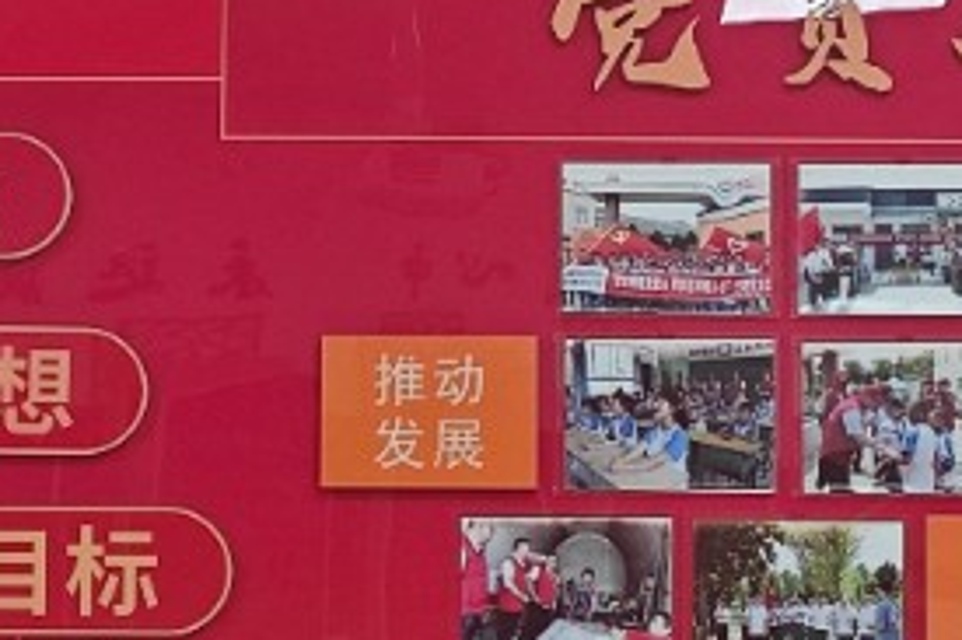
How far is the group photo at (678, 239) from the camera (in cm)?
203.7
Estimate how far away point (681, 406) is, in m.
2.025
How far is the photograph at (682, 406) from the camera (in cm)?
202.9
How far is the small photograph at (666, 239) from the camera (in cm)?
203.7
